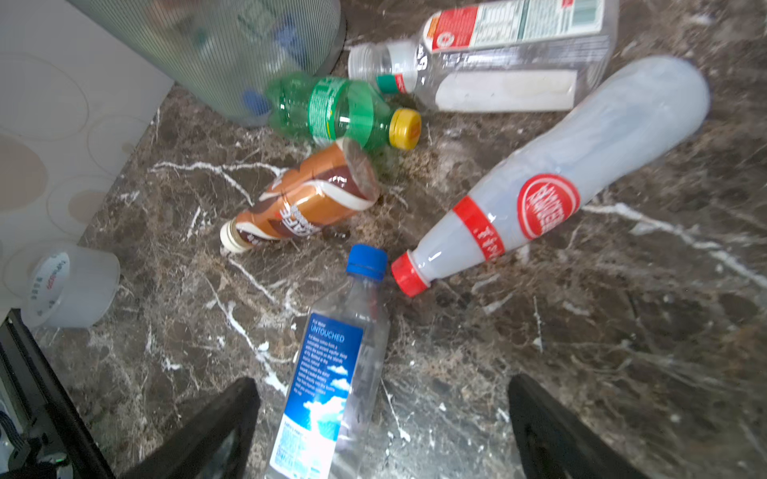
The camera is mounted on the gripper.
1. Benchmarked against the white bottle at (648, 107), is the green bottle at (326, 108) farther or closer from the viewer's standpoint?
farther
2. Pick the white bottle at (648, 107) as your reference: is the green bottle at (326, 108) to the left or to the right in the frame?
left
3. Against the white bottle at (648, 107), is the brown bottle at (320, 192) down or up in the picture?
down
